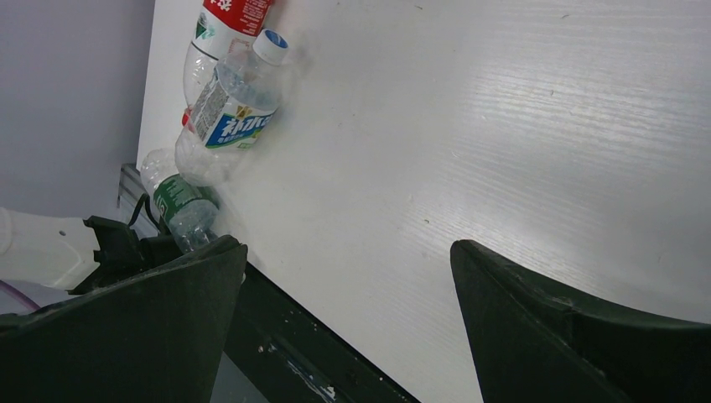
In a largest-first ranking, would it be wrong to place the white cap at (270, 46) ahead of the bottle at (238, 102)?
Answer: Yes.
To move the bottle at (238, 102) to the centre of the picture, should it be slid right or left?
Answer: Right.
